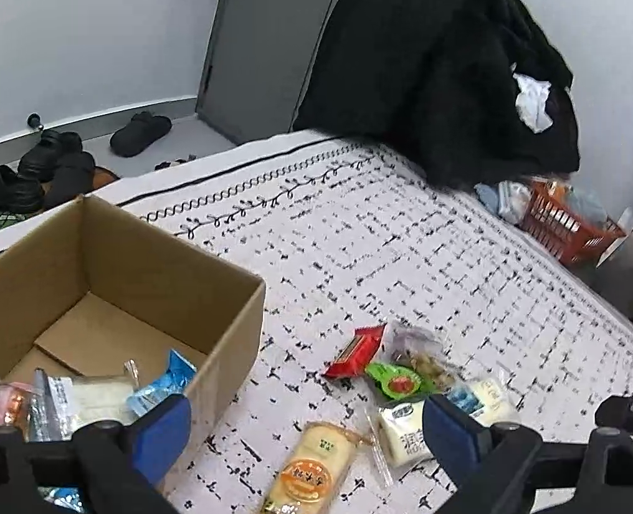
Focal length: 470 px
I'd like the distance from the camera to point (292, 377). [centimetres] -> 33.2
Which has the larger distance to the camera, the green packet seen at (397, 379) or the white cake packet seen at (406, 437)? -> green packet
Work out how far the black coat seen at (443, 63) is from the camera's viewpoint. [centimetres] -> 54.9
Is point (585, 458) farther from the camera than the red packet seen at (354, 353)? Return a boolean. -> False
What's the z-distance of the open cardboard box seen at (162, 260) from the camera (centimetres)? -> 28.9
